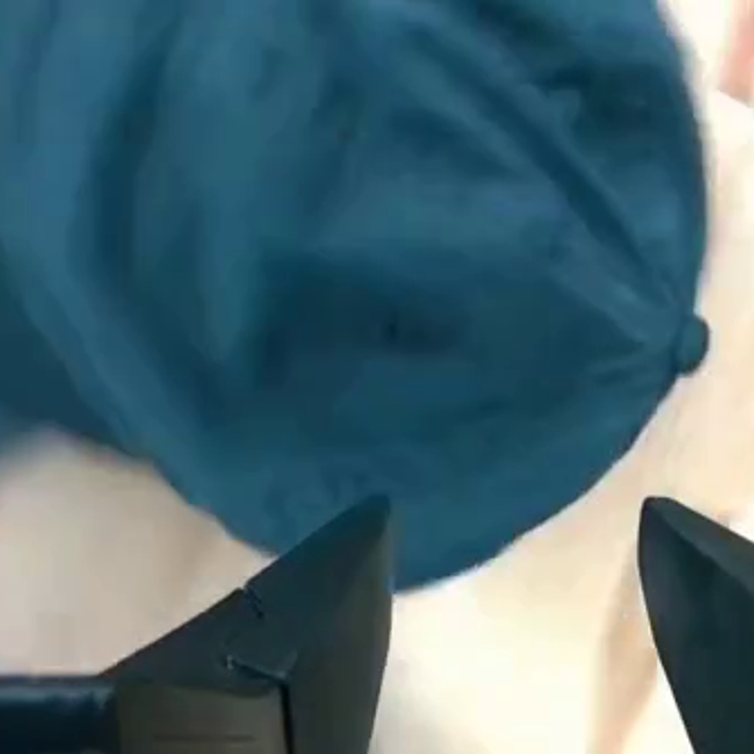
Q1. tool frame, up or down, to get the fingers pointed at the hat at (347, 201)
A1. up

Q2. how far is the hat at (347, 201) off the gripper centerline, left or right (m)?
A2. 0.028 meters left

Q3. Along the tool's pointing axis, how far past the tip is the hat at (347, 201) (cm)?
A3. 4.2 centimeters

